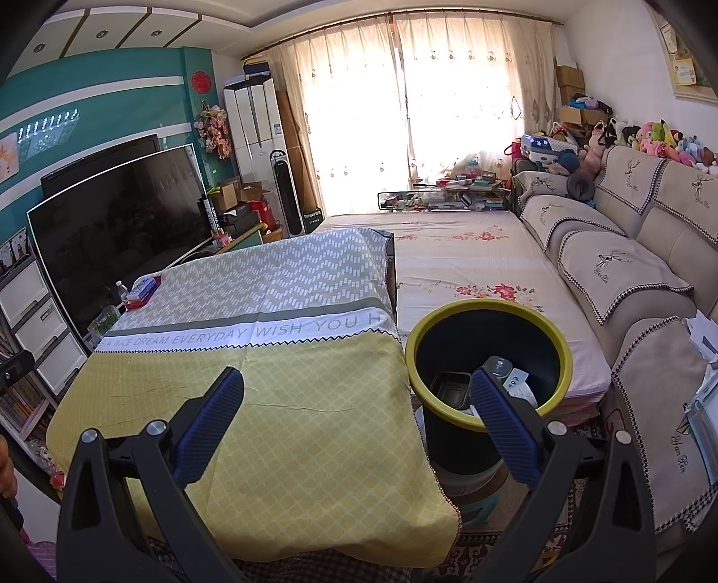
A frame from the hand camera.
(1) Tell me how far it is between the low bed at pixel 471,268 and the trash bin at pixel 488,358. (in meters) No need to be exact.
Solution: It comes to 1.1 m.
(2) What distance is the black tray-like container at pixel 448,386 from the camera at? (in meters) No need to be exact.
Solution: Somewhere near 0.4 m.
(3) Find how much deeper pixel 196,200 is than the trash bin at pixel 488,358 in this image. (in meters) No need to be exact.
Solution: Roughly 1.5 m.
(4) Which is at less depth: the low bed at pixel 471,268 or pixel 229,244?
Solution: The nearer one is the low bed at pixel 471,268.
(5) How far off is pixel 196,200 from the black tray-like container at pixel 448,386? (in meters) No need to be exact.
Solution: Best guess: 2.3 m.
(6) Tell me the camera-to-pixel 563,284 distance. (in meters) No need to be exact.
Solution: 1.1 m, roughly.
